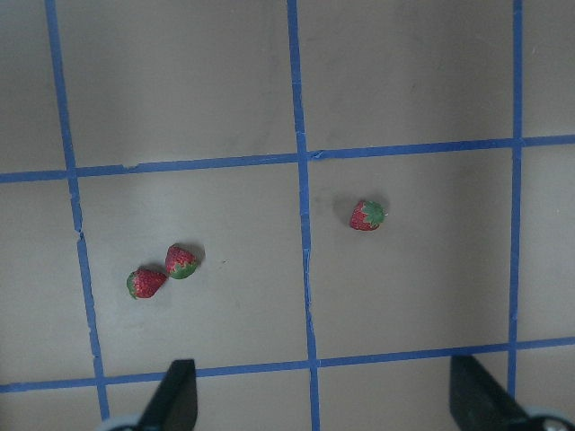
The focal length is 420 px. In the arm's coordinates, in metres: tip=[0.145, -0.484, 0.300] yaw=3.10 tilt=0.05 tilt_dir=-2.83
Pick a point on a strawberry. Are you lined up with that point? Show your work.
Strawberry: pixel (368, 215)
Spot straight below the gripper: (289, 245)
Offset right in the picture ≈ 0.082 m
Offset up in the picture ≈ 0.033 m
Picture right, in the arm's axes = (cos(yaw), sin(yaw)) = (cos(3.10), sin(3.10)) = (-0.999, 0.042)
Picture up, in the arm's axes = (-sin(yaw), cos(yaw)) = (-0.042, -0.999)
Move = offset right × picture right + offset up × picture up = 0.082 × (-0.999, 0.042) + 0.033 × (-0.042, -0.999) = (-0.083, -0.030) m
Goal = tip + move = (0.145, -0.484) + (-0.083, -0.030) = (0.062, -0.514) m
Length of the move = √((-0.083)² + (-0.030)²) = 0.088 m
Lined up (within 0.02 m)? 0.088 ≥ 0.02, so no
